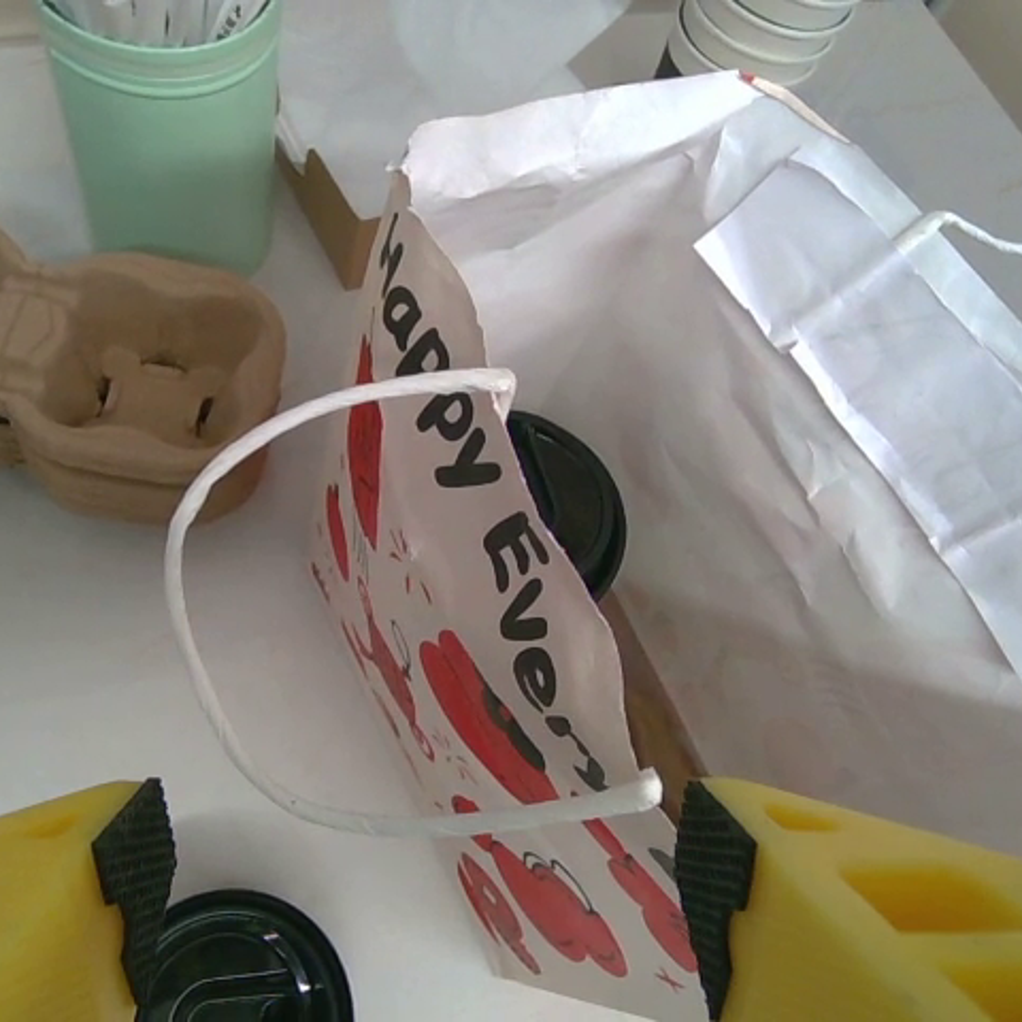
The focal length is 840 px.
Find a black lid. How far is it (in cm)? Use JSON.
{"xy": [573, 490], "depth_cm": 31.1}
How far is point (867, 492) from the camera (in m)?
0.237
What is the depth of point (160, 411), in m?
0.379
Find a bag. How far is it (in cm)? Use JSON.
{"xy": [839, 441], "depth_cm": 23.8}
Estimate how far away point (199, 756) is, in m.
0.370
